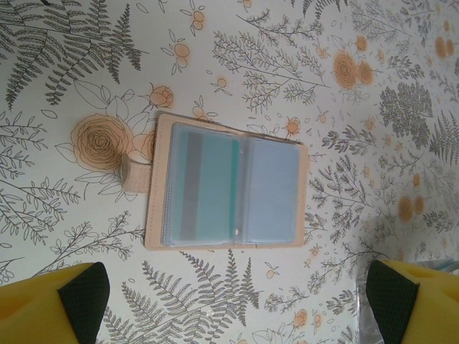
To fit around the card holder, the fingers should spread 10.3 cm.
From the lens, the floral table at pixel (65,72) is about 18.5 cm away.
